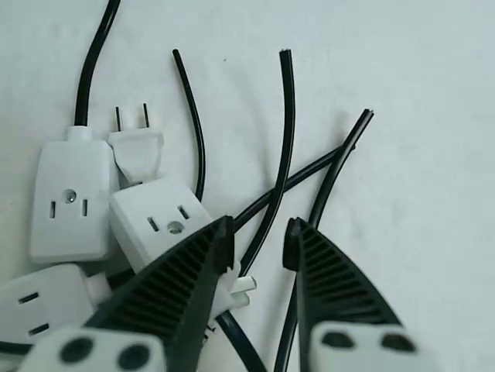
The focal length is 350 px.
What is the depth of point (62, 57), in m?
0.172
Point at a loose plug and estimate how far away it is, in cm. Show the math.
Pixel: (138, 153)
Edge pixels: (114, 151), (161, 133)
Size in the image = √((161 − 114)² + (151 − 133)²) = 50 px
Actual size ≈ 2.2 cm
Distance from the camera = focal length × actual size ÷ size in the image = 350 × 2.2 ÷ 50 = 15.4 cm
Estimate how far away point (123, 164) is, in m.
0.150
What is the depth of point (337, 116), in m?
0.179
